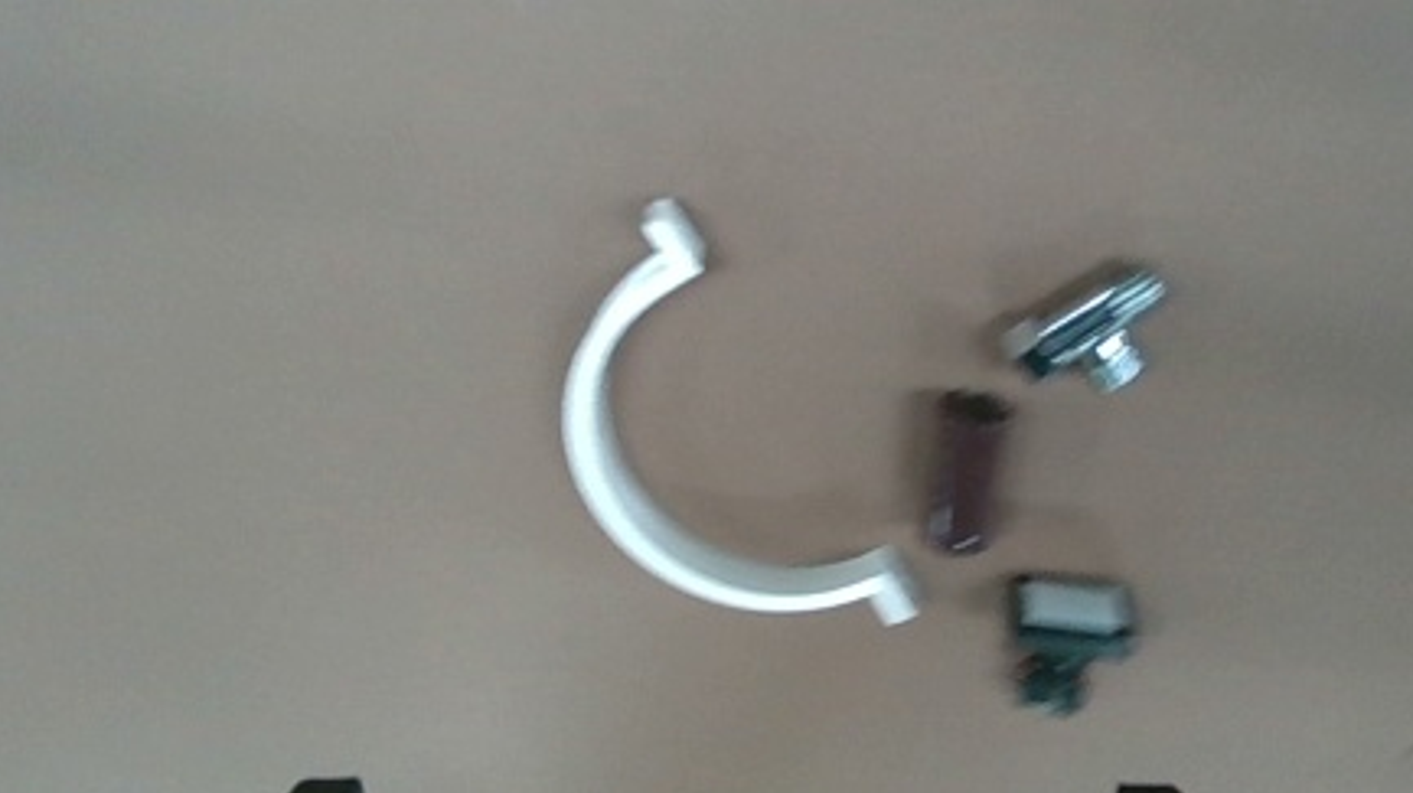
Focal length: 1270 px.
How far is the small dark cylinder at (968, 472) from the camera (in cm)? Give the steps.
Real size ≈ 6.7 cm
Endpoints: (960, 554), (977, 391)
Size in pixels = √((977 − 960)² + (554 − 391)²) = 164 px
Depth = focal length × real size / size in pixels = 1270 × 6.7 / 164 = 51.9 cm
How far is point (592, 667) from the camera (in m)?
0.58
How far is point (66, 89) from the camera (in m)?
0.48
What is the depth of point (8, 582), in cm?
57.8
